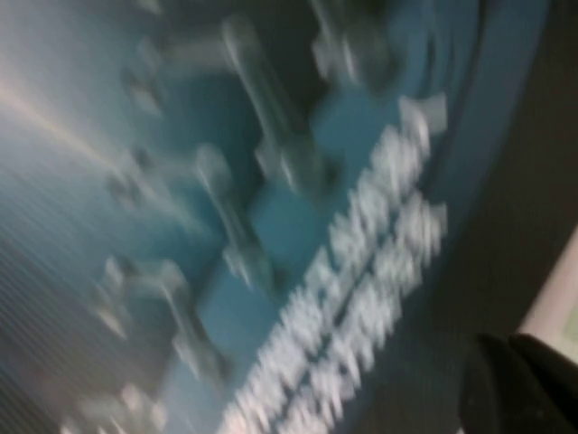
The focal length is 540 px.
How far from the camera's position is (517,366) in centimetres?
9.7

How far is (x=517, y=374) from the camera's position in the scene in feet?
0.31

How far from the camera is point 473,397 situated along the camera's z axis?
0.348ft

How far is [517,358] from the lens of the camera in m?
0.10

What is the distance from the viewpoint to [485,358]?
0.10 metres

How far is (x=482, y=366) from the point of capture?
100 millimetres

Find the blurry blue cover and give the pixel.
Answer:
(271, 226)

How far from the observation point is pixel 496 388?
9.0 cm

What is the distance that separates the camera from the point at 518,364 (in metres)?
0.10
